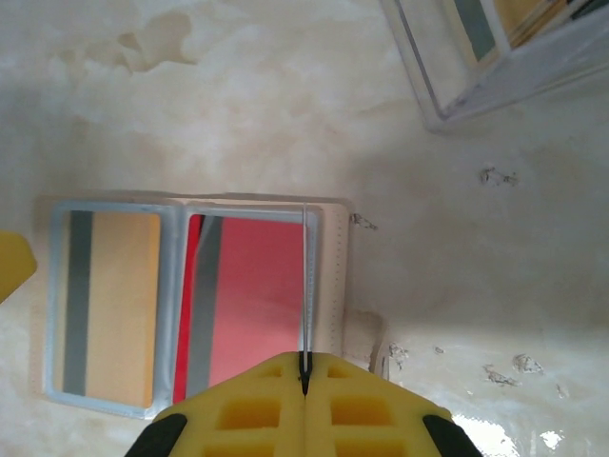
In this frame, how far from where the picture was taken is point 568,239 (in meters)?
0.14

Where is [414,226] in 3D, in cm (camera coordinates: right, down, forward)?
(4.3, -0.3, 14.8)

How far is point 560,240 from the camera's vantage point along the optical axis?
0.14 metres

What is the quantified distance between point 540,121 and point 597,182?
0.097 ft

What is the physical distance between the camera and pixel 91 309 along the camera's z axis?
173mm

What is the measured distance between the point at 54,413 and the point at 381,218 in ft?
0.63

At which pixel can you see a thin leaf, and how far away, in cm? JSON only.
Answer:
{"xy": [259, 286], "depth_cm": 15.4}

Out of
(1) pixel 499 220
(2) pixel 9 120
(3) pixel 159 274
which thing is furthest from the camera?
(2) pixel 9 120

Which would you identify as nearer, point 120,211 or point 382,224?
point 382,224

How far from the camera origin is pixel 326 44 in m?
0.16

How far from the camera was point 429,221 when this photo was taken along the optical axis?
14.7 centimetres

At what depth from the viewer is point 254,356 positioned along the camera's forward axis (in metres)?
0.15

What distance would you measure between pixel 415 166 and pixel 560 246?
6.0 centimetres

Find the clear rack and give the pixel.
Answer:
(495, 67)

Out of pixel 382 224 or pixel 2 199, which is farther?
pixel 2 199

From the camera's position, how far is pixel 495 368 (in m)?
0.14

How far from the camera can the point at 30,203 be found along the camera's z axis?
19.5 cm

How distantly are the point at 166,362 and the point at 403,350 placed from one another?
0.10m

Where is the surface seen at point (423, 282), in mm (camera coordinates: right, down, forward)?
(47, 20, 147)
